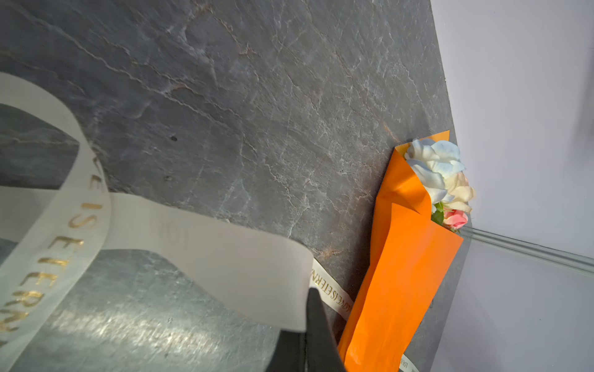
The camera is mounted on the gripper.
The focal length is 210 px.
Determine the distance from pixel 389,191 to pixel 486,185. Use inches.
19.5 inches.

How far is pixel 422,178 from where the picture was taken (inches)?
10.4 inches.

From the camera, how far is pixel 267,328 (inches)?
7.7 inches.

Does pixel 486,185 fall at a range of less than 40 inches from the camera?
Yep.

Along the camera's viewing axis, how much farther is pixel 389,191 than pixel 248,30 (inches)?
4.8 inches.

